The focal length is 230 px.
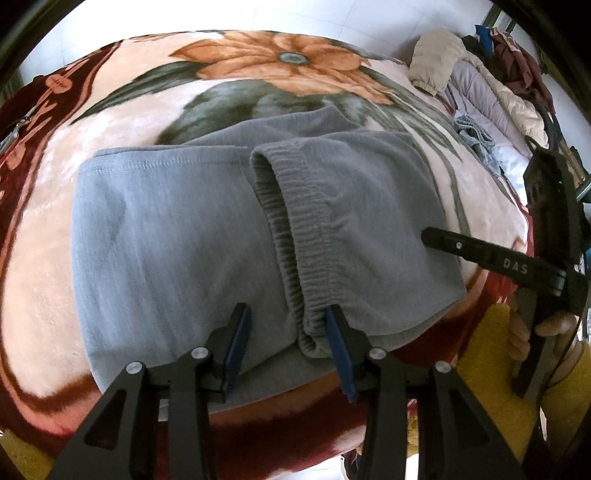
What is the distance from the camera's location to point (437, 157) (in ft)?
0.80

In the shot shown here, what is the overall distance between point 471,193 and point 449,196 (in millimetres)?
84

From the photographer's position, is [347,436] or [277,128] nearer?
[347,436]

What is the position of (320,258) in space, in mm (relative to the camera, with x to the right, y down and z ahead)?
(18, 3, 121)

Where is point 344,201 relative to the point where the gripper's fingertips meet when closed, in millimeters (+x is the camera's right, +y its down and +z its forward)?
(36, -66, 3)

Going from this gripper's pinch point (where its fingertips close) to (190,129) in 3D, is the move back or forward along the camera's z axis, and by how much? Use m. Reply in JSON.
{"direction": "forward", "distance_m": 0.044}

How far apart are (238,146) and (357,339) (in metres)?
0.14

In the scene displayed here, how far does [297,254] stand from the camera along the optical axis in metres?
0.12

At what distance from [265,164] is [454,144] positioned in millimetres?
397

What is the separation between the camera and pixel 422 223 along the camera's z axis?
17.1 centimetres

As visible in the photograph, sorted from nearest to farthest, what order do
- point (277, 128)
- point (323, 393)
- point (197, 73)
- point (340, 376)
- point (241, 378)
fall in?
point (340, 376) < point (241, 378) < point (323, 393) < point (277, 128) < point (197, 73)

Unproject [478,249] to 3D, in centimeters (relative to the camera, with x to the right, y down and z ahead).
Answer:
(14.3, -0.3, 12.4)

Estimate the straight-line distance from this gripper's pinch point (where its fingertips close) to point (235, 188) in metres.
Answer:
0.08

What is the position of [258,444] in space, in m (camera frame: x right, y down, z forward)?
(-0.017, 0.120, 0.103)

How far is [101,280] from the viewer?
9.5 centimetres

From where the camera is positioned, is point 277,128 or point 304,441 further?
point 277,128

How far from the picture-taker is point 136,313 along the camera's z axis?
98mm

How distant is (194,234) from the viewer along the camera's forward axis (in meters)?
0.12

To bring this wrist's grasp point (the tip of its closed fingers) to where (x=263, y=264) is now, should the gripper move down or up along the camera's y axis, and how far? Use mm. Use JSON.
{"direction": "up", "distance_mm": 28}

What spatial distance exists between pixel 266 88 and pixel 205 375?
0.996 feet

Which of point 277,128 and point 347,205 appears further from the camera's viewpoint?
point 277,128

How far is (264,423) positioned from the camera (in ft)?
0.36

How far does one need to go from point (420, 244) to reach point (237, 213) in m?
0.15

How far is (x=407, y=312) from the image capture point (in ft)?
0.47

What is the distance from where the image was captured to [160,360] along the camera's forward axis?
0.317 feet

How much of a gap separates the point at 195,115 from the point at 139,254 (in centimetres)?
16.3

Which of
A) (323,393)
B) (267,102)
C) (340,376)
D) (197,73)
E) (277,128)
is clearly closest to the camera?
(340,376)
